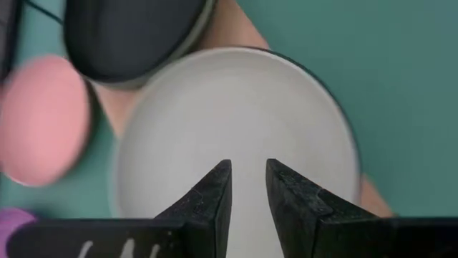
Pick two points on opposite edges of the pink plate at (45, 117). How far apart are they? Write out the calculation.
Actual span ≈ 19.1 cm
Edges: (45, 56), (45, 184)
Apparent span = 184 - 56 = 128 px
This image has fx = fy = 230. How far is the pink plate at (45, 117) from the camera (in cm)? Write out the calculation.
Depth = focal length × actual span / apparent span = 230 × 19.1 / 128 = 34.3 cm
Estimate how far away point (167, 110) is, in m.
0.213
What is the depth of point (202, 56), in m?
0.200
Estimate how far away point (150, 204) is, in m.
0.210
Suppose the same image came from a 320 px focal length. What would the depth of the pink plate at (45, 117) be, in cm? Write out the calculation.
Depth = focal length × actual span / apparent span = 320 × 19.1 / 128 = 47.8 cm
